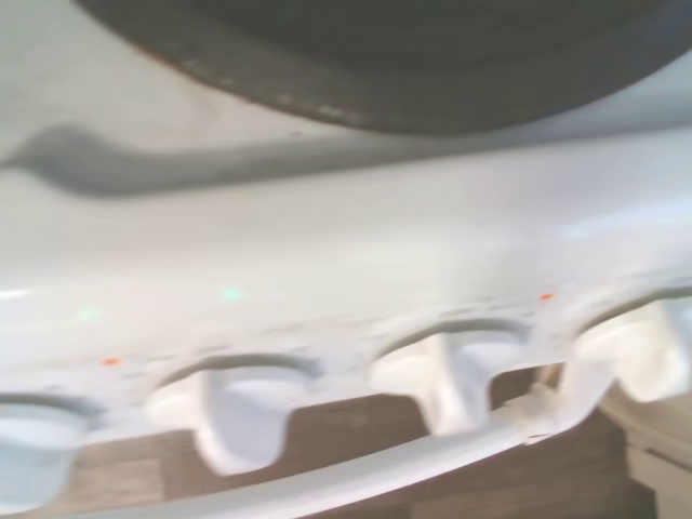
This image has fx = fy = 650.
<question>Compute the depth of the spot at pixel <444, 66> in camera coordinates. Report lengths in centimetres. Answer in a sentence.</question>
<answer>Seen from the camera, the spot at pixel <444, 66> lies at a depth of 16.0 cm.</answer>
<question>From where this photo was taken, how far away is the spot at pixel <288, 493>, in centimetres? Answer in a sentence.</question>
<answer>Seen from the camera, the spot at pixel <288, 493> lies at a depth of 29.6 cm.</answer>
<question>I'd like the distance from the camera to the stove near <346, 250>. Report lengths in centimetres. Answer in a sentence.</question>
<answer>The range from the camera to the stove near <346, 250> is 15.3 cm.</answer>
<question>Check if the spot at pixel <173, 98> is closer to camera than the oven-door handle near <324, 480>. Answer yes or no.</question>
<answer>Yes</answer>
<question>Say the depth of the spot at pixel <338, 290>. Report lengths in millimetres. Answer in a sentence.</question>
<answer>In camera coordinates, the spot at pixel <338, 290> has a depth of 164 mm.</answer>
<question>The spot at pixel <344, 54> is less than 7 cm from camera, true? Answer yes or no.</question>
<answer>No</answer>
